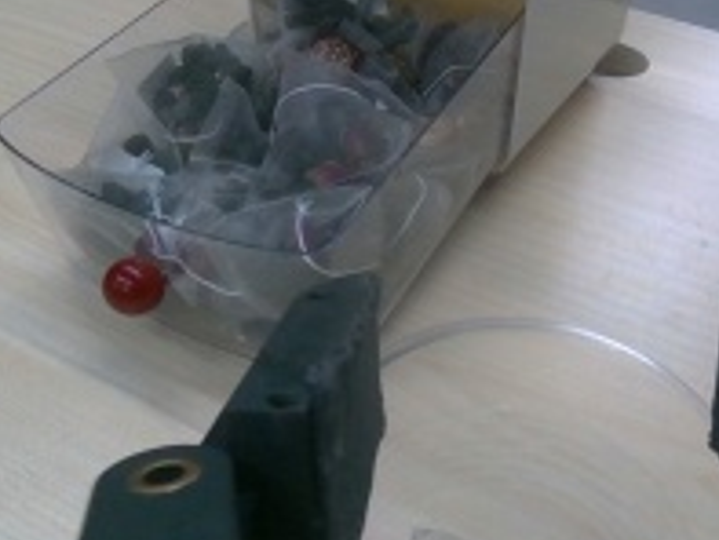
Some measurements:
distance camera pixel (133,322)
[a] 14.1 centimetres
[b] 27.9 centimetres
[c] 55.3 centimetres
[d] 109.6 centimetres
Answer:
b
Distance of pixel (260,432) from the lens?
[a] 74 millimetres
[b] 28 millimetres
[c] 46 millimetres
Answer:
a
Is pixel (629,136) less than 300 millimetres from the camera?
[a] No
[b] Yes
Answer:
a
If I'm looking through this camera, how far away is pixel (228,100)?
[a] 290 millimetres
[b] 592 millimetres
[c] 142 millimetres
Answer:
a
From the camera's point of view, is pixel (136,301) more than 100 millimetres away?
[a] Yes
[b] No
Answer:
a
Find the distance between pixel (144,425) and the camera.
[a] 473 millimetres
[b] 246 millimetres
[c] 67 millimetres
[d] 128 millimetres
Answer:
b
